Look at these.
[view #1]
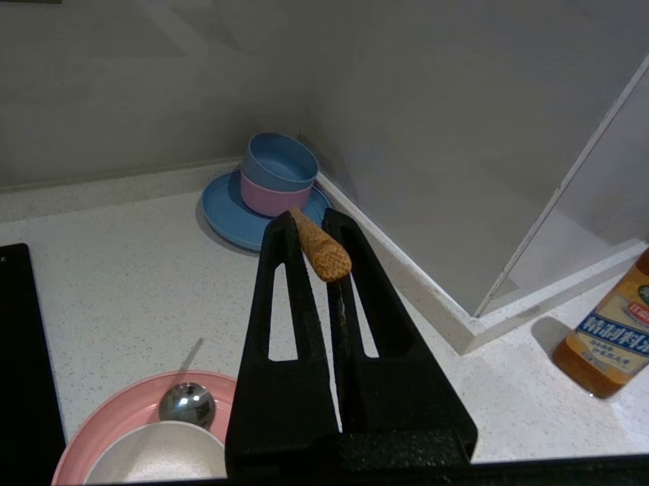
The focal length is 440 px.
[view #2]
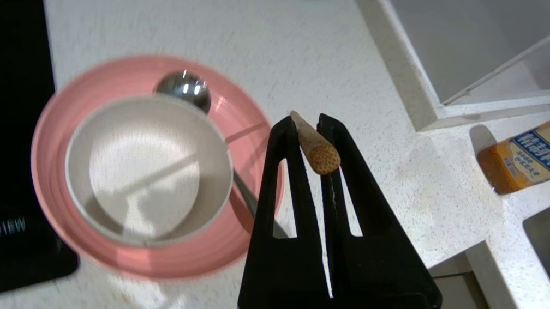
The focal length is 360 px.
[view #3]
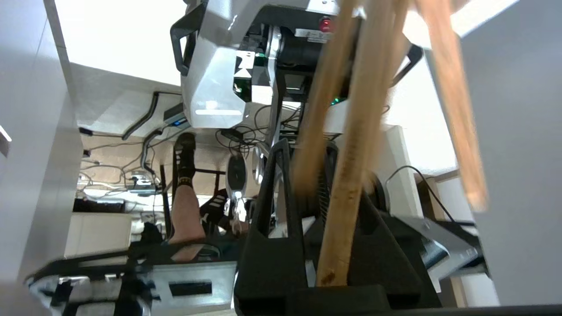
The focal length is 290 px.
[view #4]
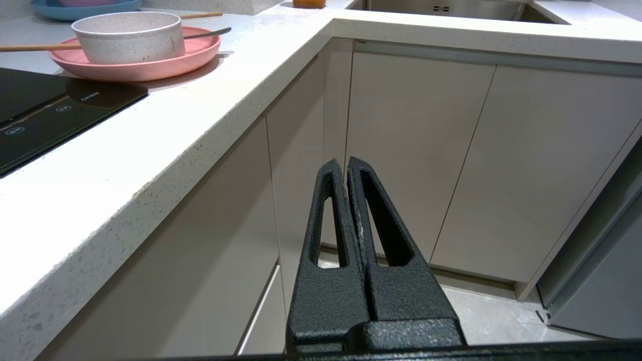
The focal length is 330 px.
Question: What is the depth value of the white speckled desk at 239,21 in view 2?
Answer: 42.5 centimetres

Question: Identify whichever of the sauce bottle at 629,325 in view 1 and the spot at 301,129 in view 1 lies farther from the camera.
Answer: The spot at 301,129 in view 1

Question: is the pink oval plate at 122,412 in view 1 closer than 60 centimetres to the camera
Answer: Yes

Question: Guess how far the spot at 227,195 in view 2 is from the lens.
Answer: 26.8 centimetres

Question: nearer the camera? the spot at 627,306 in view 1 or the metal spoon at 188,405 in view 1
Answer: The metal spoon at 188,405 in view 1

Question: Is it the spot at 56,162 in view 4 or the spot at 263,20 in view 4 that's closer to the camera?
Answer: The spot at 56,162 in view 4

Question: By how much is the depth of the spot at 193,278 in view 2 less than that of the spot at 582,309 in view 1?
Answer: 38.8 centimetres

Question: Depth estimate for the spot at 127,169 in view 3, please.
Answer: 181.5 centimetres

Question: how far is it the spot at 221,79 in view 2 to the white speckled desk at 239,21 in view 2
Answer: 11.7 centimetres

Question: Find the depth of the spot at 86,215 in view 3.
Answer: 236.7 centimetres

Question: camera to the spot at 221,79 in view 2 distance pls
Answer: 34.8 centimetres

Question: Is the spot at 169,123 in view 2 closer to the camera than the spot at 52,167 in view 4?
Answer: No

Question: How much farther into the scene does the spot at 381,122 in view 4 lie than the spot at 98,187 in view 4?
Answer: 60.9 centimetres

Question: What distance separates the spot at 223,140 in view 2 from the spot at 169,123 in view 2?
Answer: 5.3 centimetres

